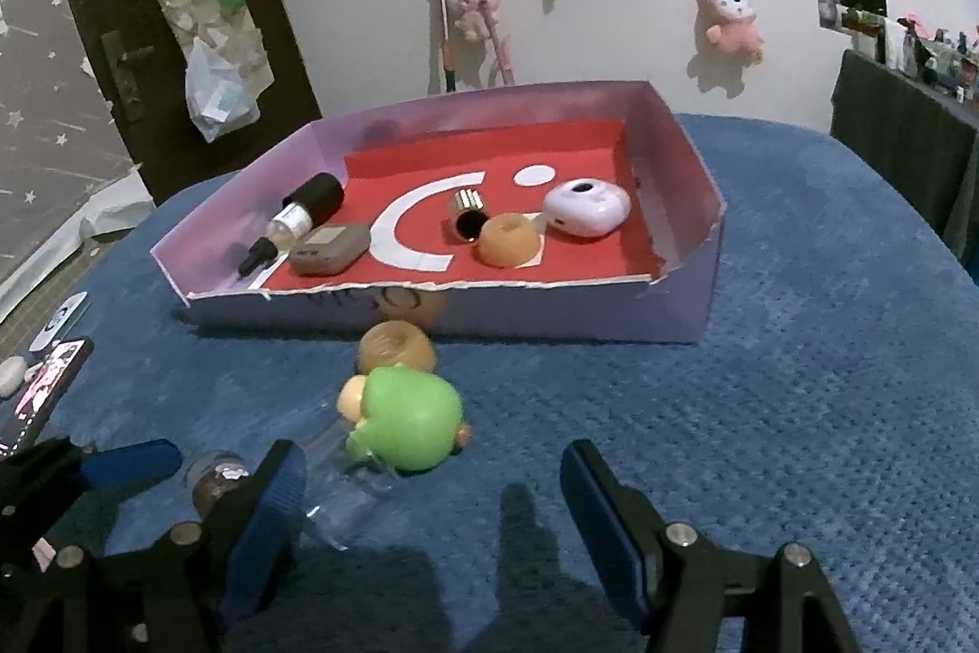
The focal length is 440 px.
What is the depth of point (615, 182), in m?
0.283
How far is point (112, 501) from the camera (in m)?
0.184
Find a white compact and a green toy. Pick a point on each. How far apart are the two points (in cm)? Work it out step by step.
White compact: pixel (591, 208), depth ≈ 22.8 cm
Green toy: pixel (412, 425), depth ≈ 14.9 cm
Gap across the image ≈ 14.0 cm
Depth gap = 22.8 - 14.9 = 7.9 cm
Distance = sqrt(gap across the image^2 + depth gap^2) = sqrt(14.0^2 + 7.9^2) = 16.1 cm
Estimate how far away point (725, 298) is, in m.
0.186
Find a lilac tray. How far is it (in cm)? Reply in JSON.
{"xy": [682, 205], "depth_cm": 20.0}
